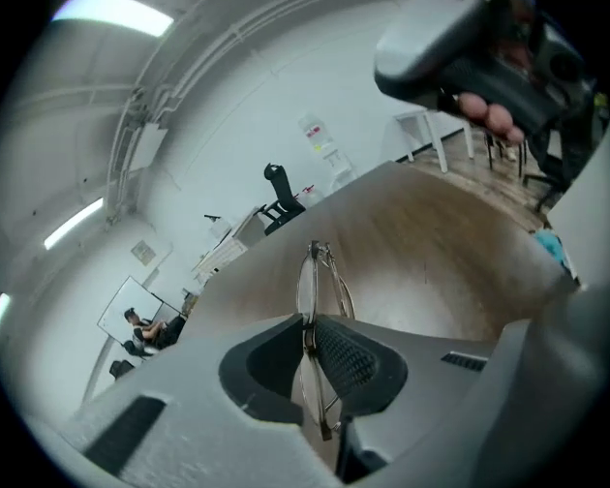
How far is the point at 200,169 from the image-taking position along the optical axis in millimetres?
2057

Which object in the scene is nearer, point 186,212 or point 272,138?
point 272,138

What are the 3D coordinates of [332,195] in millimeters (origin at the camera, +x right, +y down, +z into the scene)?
(103, -184, 530)

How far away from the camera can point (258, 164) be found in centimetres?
202.1

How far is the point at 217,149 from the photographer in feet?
6.150

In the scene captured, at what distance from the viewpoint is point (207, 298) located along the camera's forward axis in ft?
2.120

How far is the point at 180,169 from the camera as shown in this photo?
203.4 centimetres

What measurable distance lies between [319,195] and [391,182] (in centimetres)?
170.7

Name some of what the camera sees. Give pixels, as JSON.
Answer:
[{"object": "glasses", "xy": [314, 279]}]

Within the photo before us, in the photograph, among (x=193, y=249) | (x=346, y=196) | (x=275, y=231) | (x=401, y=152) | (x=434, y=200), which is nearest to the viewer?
(x=434, y=200)

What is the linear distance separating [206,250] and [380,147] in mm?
3966

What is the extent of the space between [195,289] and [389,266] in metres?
4.419

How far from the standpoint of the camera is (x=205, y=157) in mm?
1940

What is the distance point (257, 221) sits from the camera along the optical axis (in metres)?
2.487

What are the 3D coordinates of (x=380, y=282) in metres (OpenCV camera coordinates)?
(0.107, 0.055, 0.193)

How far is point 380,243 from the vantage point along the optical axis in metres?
0.241

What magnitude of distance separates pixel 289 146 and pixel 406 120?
5.795ft
